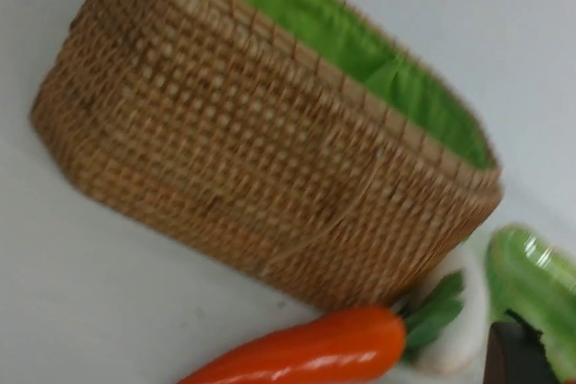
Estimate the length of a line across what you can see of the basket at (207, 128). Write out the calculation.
Physical size ≈ 24.9 cm
Opposite edges: (72, 22), (481, 222)
Size in pixels = √((481 − 72)² + (222 − 22)²) = 455 px
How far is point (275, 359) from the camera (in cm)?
29.0
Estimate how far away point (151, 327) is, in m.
0.280
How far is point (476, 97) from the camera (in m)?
0.819
